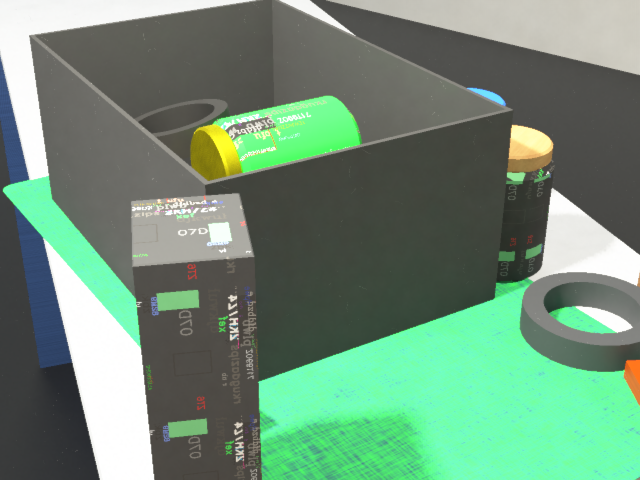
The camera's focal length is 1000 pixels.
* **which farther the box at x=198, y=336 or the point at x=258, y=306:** the point at x=258, y=306
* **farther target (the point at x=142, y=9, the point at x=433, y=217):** the point at x=142, y=9
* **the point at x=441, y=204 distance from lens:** 76.8 centimetres
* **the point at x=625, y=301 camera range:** 81.3 centimetres
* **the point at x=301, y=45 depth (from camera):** 101.8 centimetres
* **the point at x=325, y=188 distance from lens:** 70.1 centimetres
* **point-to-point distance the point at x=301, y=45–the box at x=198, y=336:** 55.8 centimetres
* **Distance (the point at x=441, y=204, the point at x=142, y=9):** 100.7 centimetres
